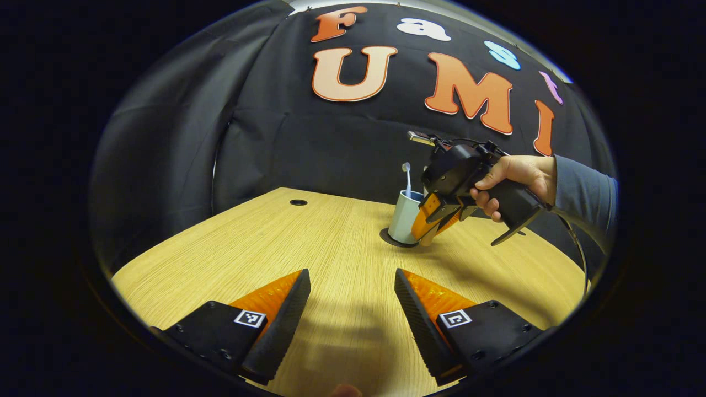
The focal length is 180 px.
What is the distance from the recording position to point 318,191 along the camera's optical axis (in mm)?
667

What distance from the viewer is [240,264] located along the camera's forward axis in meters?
0.219

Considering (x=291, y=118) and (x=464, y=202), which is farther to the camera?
(x=291, y=118)

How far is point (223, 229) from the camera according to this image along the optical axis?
30.5 centimetres

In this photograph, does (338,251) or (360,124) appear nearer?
(338,251)

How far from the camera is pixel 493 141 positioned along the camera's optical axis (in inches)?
19.18

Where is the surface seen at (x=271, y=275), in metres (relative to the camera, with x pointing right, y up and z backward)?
(-0.119, -0.118, -0.217)

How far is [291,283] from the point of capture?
11.9 cm

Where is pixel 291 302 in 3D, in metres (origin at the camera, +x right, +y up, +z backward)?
(-0.041, -0.074, -0.094)

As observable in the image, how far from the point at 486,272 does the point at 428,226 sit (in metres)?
0.193

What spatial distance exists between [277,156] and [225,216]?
14.56 inches

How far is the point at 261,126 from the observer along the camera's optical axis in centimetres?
52.5

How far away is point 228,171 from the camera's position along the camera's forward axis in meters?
0.490

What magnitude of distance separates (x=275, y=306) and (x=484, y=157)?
276 mm

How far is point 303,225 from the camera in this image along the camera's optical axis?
1.304ft

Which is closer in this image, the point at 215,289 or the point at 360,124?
the point at 215,289

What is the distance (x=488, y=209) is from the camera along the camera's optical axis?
0.187m

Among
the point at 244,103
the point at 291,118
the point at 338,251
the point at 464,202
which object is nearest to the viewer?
the point at 464,202

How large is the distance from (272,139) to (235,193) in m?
0.272

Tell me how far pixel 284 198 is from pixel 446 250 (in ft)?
1.667

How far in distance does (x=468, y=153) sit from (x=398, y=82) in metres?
0.507

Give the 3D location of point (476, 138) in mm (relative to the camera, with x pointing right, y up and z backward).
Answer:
(461, 278, -502)

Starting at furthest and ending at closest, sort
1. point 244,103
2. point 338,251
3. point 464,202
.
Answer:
point 244,103 → point 338,251 → point 464,202
